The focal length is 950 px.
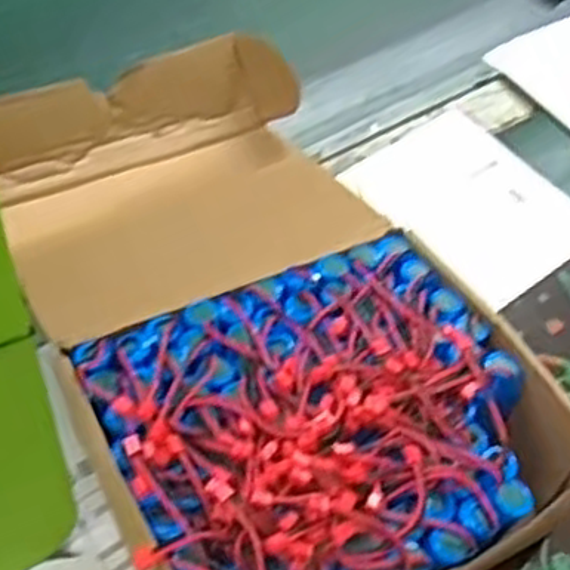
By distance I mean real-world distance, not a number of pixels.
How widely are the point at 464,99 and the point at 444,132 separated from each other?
0.039 metres

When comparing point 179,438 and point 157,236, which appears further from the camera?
point 157,236

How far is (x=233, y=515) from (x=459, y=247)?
23.8 centimetres

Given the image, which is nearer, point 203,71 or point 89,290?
point 89,290

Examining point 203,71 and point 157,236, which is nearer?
point 157,236

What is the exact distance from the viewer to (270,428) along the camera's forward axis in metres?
0.335

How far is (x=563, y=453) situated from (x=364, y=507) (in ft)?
0.335

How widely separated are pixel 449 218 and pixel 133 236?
172mm

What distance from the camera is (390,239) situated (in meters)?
0.419

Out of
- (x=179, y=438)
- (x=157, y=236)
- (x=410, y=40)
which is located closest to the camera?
(x=179, y=438)

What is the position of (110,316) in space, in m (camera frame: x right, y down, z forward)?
(-0.074, 0.013, 0.403)

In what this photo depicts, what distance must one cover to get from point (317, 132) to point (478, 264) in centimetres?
13.5

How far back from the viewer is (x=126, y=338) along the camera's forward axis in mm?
370

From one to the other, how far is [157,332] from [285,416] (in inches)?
2.67

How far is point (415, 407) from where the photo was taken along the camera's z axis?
0.352 m

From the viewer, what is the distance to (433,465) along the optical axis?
334mm

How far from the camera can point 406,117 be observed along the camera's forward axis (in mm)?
570

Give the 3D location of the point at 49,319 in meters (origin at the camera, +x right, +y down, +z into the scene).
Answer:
(-0.098, 0.014, 0.394)

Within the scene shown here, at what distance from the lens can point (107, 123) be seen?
0.491m

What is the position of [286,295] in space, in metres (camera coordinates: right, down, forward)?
(0.001, 0.004, 0.392)

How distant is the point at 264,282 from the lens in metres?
0.395

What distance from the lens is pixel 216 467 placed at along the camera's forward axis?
1.065ft

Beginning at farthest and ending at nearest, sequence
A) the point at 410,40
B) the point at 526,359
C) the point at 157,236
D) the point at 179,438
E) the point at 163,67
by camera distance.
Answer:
the point at 410,40 > the point at 163,67 > the point at 157,236 > the point at 526,359 > the point at 179,438
